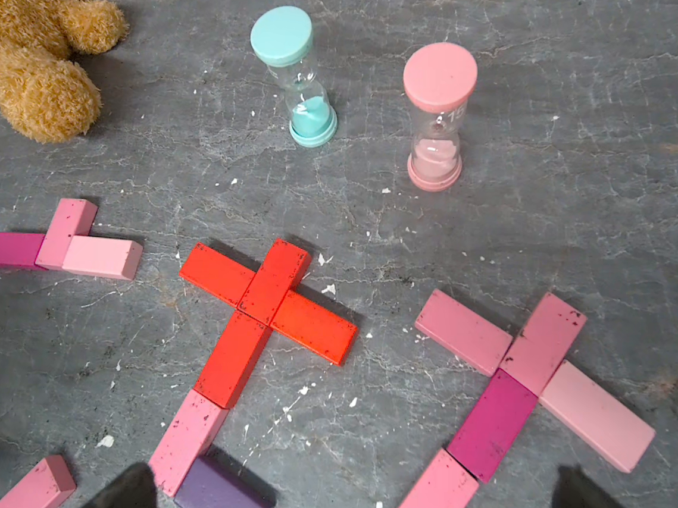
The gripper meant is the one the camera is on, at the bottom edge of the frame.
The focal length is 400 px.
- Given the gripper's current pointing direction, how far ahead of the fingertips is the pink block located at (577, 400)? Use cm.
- approximately 12 centimeters
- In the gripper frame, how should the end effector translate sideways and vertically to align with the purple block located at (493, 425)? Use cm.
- right by 8 centimeters / down by 11 centimeters
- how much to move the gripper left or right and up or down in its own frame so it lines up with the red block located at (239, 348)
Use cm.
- left by 9 centimeters / down by 10 centimeters
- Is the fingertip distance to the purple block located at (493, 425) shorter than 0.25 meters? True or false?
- true
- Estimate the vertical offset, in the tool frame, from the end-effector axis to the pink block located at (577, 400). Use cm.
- down by 10 centimeters
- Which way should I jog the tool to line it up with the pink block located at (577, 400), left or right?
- right
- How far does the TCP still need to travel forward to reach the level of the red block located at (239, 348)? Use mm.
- approximately 169 millimeters
